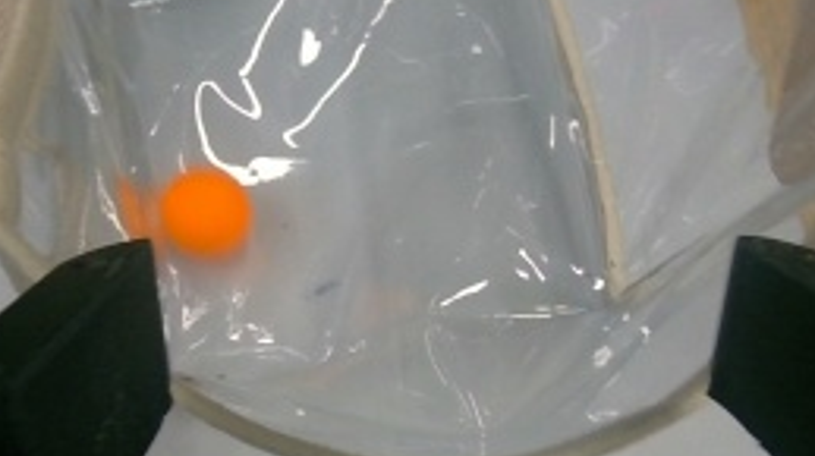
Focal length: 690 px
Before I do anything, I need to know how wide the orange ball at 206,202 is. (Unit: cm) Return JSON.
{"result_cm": 3.8}
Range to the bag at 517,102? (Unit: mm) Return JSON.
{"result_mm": 352}
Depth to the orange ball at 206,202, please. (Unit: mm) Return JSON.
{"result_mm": 294}
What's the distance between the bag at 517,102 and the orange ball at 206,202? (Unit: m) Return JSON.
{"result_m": 0.167}
